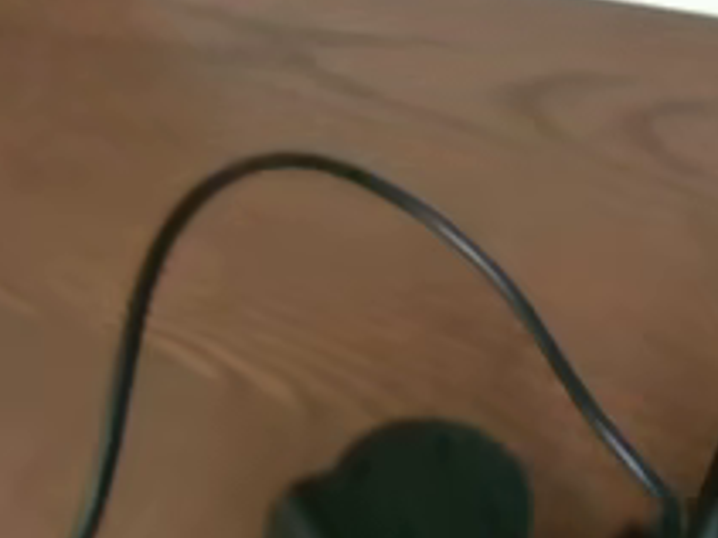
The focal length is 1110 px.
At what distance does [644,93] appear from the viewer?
2.241ft

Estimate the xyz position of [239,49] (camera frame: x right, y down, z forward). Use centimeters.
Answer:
(-7.9, -15.8, 85.9)

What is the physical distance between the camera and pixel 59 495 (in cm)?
66.3

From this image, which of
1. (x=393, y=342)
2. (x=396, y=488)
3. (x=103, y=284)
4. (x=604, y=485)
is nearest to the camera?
(x=396, y=488)

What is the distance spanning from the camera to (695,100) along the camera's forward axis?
66.5 cm

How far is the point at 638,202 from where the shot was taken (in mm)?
633

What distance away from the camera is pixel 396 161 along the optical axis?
2.387ft

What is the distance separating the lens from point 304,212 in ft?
2.394

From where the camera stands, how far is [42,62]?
3.066ft

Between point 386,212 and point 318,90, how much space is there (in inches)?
5.36

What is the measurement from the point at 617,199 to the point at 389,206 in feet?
0.477

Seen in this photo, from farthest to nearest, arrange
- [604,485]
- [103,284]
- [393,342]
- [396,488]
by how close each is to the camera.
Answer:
[103,284] > [393,342] > [604,485] > [396,488]

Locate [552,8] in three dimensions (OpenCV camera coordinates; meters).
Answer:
(0.135, -0.180, 0.764)

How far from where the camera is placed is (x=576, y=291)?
2.004ft

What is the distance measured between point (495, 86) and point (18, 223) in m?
0.335

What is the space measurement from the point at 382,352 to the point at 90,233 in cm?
24.8

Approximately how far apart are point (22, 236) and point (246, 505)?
29.5cm

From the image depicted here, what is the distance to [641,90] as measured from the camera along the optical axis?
2.249 ft

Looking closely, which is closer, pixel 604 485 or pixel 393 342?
pixel 604 485

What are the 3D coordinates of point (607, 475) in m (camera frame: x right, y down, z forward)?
(0.123, 0.102, 0.535)

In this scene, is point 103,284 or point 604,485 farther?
point 103,284

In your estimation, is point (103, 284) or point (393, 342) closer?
point (393, 342)

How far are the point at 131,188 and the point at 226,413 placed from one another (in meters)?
0.216
